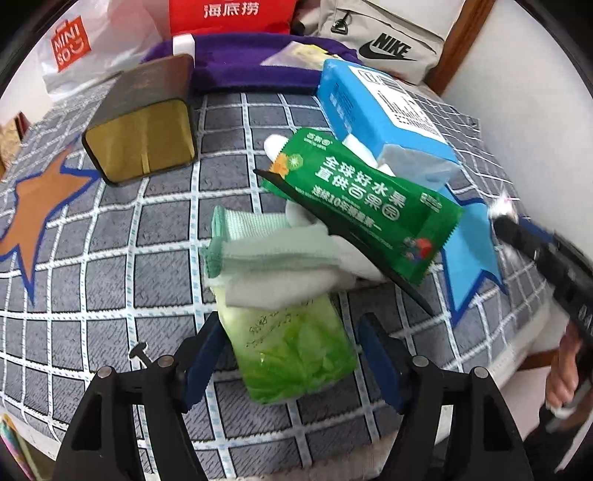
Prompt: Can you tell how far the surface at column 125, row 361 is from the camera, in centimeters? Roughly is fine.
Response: 9 cm from the camera.

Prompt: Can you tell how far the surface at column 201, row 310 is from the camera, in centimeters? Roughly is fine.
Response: 12 cm from the camera.

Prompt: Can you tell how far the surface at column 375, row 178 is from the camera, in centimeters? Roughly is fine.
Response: 12 cm from the camera.

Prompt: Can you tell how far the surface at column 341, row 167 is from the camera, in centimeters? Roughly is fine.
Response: 13 cm from the camera.

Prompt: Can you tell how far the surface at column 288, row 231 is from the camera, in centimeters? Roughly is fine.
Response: 10 cm from the camera.

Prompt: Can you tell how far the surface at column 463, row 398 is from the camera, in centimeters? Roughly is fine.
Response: 5 cm from the camera.

